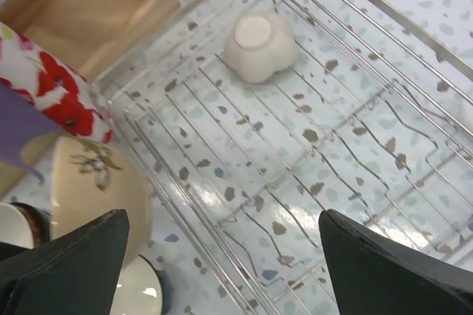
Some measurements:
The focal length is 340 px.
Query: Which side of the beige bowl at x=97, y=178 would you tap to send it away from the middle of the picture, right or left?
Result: Right.
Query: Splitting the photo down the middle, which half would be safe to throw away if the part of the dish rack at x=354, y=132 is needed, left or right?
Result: Left.
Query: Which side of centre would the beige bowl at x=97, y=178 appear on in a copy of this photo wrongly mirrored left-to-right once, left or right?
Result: Right.
